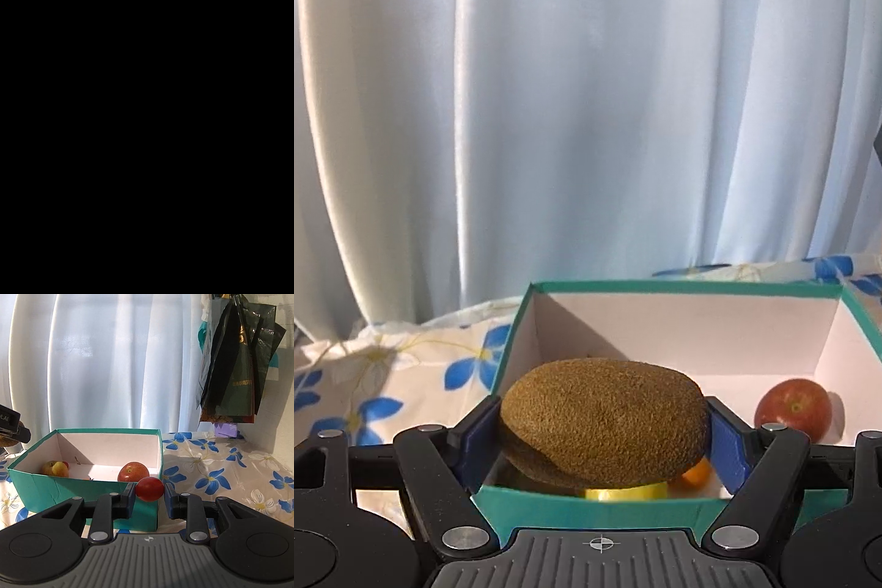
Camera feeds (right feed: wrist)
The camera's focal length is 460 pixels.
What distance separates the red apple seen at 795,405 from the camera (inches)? 13.0in.
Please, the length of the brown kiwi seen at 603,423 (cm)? 5.8cm.
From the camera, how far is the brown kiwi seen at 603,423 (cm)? 11.6cm.
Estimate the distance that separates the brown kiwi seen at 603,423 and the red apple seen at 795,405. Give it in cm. 26.9cm.
